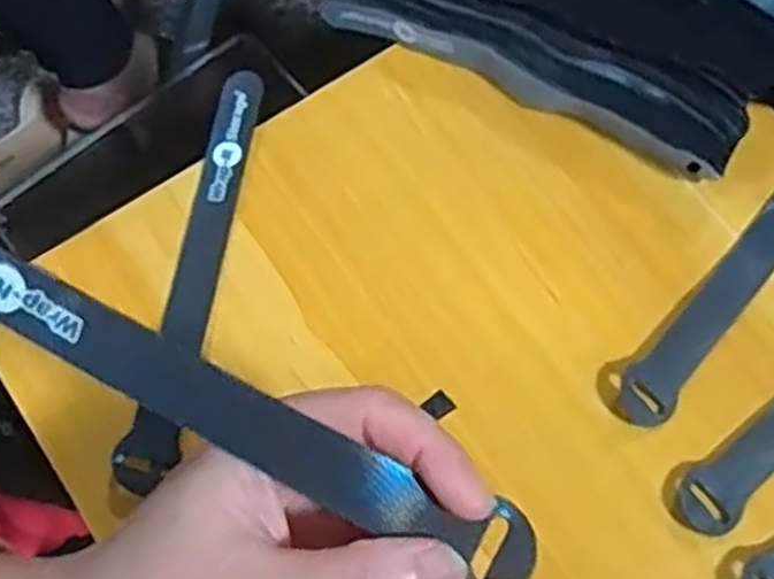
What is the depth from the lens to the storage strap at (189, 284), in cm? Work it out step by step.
Opposite edges: (258, 80), (133, 494)
Physical size across the view: about 18.7 cm
Size in pixels = sqrt((258 - 133)^2 + (494 - 80)^2) = 432 px
Focal length: about 920 px
Distance from the camera = focal length * physical size / size in pixels = 920 * 18.7 / 432 = 39.8 cm
